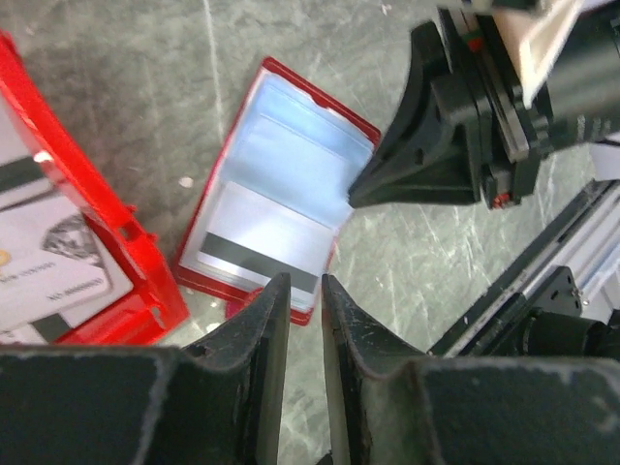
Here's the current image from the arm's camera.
[request] Using depth, how far is the surface at (103, 232) from the surface at (228, 34)? A rough figure will do.
[reply] About 15 centimetres.
[request] Along the viewing direction, how far away is the surface at (310, 23)? A rough figure will do.
[reply] About 28 centimetres.
[request] What's the depth of the surface at (420, 73) in this frame? A rough figure will do.
[reply] About 16 centimetres.
[request] Of the two, the surface at (228, 34) and the surface at (103, 232), which is closest to the camera?
[reply] The surface at (103, 232).
[request] Estimate how far from the lens the surface at (218, 295) is. A rough figure will do.
[reply] About 25 centimetres.
[request] How far is the surface at (402, 108) from me, looking through this camera? A rough figure will do.
[reply] About 20 centimetres.
